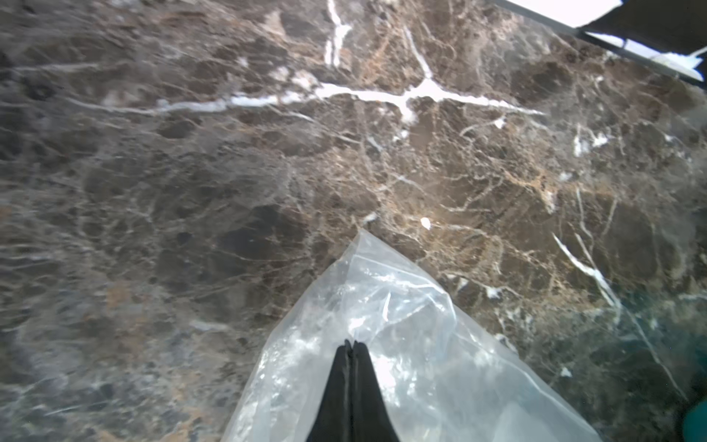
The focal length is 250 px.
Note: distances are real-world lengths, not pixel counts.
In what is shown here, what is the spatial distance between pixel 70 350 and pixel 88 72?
0.117 metres

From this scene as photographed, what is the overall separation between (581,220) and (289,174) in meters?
0.218

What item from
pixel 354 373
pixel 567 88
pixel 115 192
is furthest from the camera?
pixel 567 88

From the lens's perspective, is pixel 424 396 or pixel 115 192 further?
pixel 424 396

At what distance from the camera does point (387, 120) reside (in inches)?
6.13

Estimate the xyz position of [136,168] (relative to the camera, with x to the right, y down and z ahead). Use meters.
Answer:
(-0.099, -0.020, 0.117)

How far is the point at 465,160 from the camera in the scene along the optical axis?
0.168 metres

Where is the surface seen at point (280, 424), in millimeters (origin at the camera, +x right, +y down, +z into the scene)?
(-32, 92, 116)

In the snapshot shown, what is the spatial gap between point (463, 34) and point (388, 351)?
0.209 meters

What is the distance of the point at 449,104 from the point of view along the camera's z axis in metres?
0.170

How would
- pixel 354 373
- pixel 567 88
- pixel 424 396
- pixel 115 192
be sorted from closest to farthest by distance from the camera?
pixel 354 373, pixel 115 192, pixel 424 396, pixel 567 88

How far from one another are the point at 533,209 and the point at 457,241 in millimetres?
69

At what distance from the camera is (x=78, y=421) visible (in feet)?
0.326

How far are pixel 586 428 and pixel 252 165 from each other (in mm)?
262

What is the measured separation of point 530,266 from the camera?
0.170 metres

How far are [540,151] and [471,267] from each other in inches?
4.16

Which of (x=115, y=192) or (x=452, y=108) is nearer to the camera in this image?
(x=115, y=192)

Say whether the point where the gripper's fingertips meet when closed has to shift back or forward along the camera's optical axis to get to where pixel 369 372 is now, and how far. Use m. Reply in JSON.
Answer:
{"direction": "back", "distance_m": 0.019}

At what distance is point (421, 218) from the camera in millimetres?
153

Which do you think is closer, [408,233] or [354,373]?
[354,373]

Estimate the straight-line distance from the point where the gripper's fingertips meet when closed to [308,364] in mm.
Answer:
40

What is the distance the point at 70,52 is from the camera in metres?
0.116

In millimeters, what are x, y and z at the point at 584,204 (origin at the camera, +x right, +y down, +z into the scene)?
(184, -7, 192)

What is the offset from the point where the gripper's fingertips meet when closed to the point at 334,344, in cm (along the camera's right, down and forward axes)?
(-0.7, 1.3, 3.4)

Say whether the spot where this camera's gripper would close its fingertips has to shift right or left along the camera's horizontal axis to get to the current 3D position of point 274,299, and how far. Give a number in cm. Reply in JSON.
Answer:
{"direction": "left", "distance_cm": 3.7}

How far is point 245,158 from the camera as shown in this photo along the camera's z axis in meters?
0.130

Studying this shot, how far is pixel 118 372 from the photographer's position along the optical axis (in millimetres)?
105
